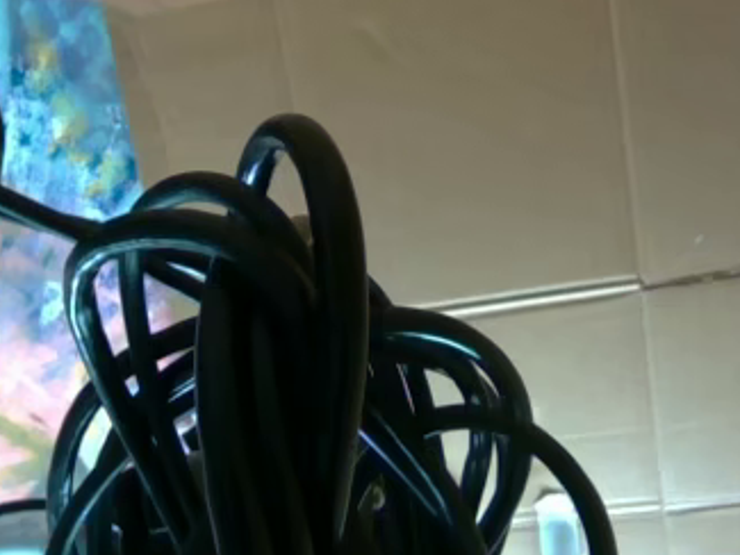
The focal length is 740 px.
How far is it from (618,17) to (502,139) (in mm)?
188

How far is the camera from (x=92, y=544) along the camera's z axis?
133 mm

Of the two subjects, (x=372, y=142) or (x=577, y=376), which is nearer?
(x=372, y=142)

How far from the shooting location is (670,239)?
0.936 m

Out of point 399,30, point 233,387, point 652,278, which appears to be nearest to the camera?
point 233,387

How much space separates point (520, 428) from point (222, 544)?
7.6 centimetres

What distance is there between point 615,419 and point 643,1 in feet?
1.696

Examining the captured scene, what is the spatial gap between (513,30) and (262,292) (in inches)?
34.03

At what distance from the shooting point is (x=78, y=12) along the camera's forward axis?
89.6 cm

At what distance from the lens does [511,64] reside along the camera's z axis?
89.1 cm

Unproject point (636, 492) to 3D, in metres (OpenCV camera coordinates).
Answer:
(0.350, 0.286, 1.027)

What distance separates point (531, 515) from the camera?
1.039 m

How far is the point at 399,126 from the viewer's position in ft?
2.988

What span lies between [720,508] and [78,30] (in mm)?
1043

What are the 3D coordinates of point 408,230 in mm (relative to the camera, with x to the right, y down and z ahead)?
(45, -59, 942)

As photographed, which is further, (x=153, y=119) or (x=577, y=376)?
(x=577, y=376)

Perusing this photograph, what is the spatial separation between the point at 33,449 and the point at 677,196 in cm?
93.5

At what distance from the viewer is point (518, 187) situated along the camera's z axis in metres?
0.924

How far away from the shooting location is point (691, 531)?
1.040 meters

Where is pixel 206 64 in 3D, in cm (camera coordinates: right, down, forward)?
(-20.6, -26.5, 90.2)

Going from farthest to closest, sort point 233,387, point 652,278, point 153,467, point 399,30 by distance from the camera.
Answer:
point 652,278, point 399,30, point 153,467, point 233,387

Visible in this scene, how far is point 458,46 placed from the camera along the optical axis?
888mm

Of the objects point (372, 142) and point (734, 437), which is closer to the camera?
point (372, 142)
